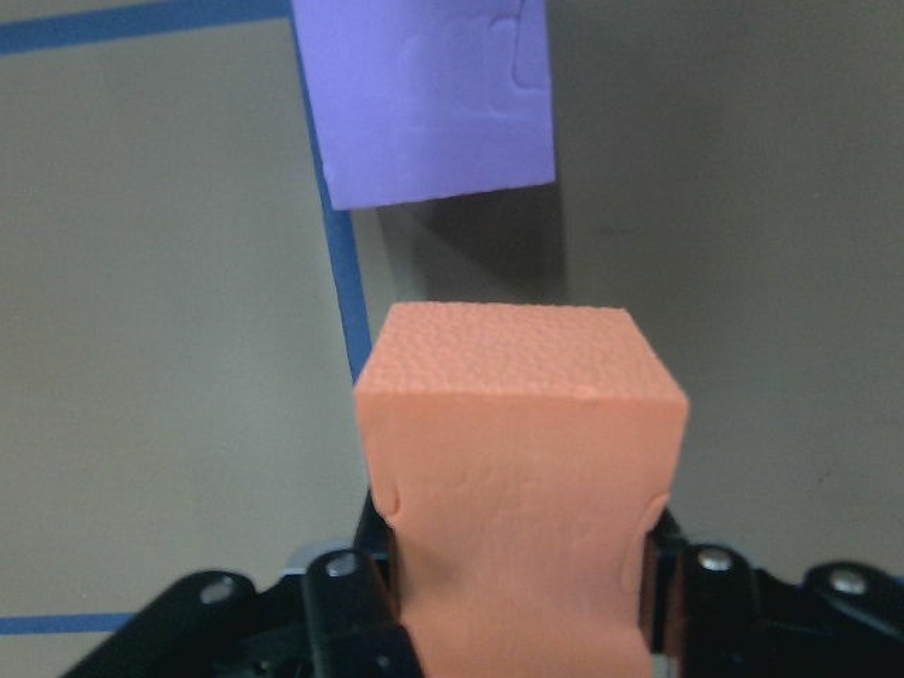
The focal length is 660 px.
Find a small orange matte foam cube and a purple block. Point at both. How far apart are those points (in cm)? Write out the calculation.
Small orange matte foam cube: pixel (523, 427), depth ≈ 11.9 cm
Purple block: pixel (431, 92), depth ≈ 15.2 cm
Gap in the image plane ≈ 7.5 cm
Depth gap = 15.2 − 11.9 = 3.3 cm
Total distance = √(gap in the image plane² + depth gap²) = √(7.5² + 3.3²) = 8.2 cm
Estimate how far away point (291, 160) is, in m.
0.230
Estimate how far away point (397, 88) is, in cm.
15.2
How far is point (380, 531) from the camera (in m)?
0.122
